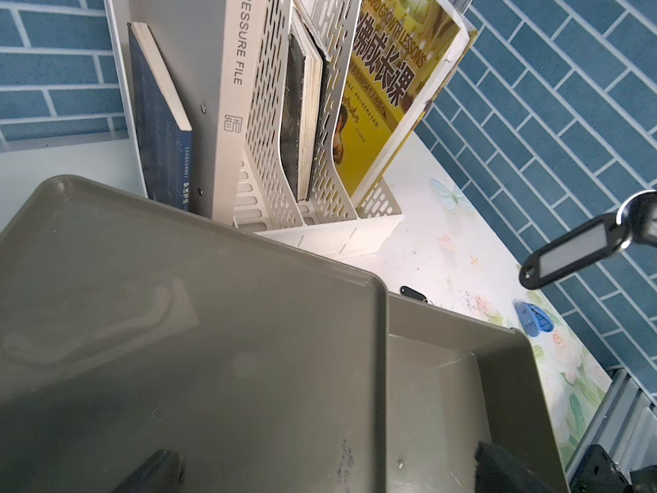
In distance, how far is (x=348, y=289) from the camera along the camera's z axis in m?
0.198

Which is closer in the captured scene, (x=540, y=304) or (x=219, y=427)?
(x=219, y=427)

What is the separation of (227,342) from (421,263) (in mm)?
449

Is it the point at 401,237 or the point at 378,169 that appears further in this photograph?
the point at 401,237

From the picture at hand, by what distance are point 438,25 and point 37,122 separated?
1.668ft

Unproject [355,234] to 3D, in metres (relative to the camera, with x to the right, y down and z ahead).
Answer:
(0.038, -0.013, 0.444)

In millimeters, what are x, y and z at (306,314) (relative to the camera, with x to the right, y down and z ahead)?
(-13, 38, 179)

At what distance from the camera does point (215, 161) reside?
0.266 m

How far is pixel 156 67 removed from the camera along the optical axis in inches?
10.82

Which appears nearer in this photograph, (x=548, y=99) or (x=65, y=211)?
(x=65, y=211)

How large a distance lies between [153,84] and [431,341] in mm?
321

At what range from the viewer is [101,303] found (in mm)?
144

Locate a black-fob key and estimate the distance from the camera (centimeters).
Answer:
(575, 257), 13.3 centimeters

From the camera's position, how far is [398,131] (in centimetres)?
41.5

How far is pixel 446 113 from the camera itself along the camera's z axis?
2.468 ft

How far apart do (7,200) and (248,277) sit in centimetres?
37.7

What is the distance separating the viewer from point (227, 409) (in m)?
0.138

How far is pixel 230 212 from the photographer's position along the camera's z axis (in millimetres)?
317
